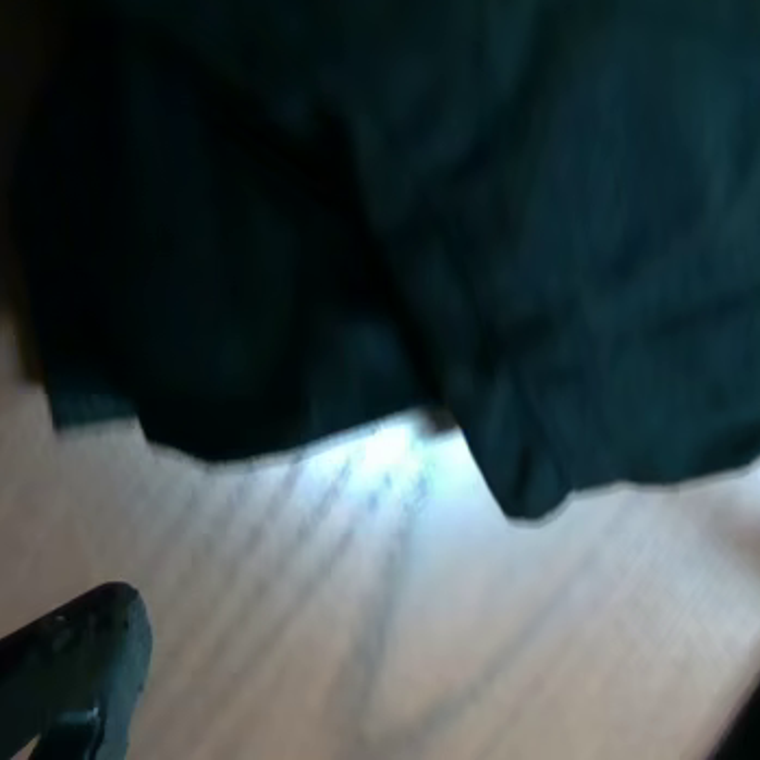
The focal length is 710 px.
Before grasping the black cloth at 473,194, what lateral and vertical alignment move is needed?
That's 0.0 centimetres to the right and 4.9 centimetres up.
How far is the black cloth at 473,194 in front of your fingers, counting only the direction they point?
3.5 centimetres along the approach axis.
